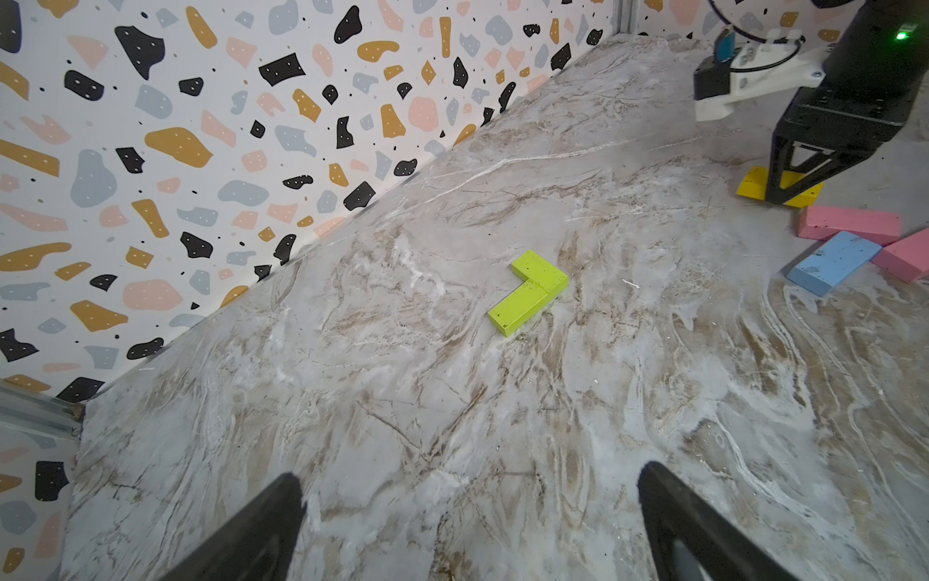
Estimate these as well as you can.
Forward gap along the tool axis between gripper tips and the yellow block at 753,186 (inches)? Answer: roughly 11.9 in
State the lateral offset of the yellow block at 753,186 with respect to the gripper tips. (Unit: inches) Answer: right 12.5 in
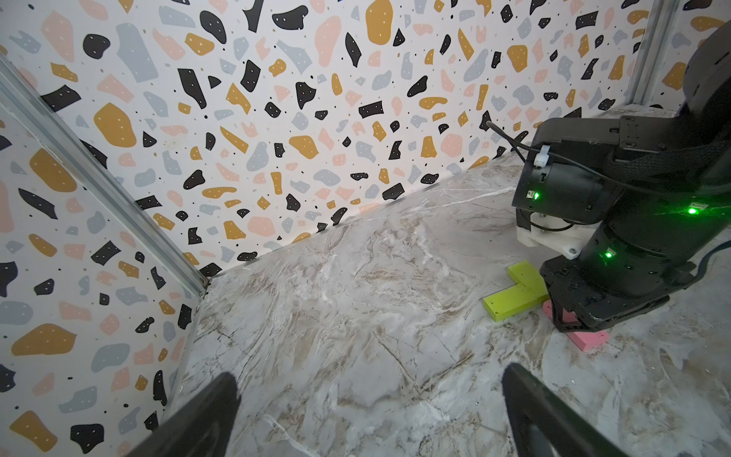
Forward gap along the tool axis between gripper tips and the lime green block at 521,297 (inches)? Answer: roughly 8.0 in
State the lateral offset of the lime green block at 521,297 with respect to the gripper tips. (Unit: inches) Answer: right 8.3 in
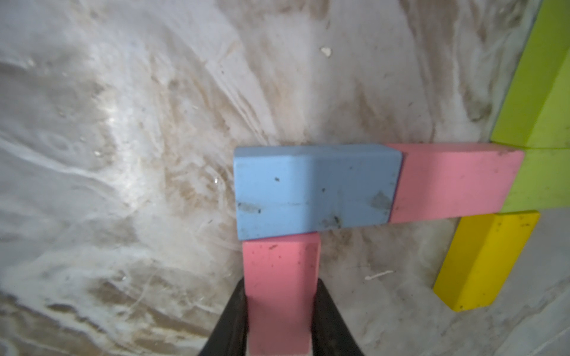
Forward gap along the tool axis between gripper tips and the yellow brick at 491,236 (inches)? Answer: roughly 0.6 in
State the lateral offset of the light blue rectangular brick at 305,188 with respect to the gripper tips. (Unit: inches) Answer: right 0.3 in
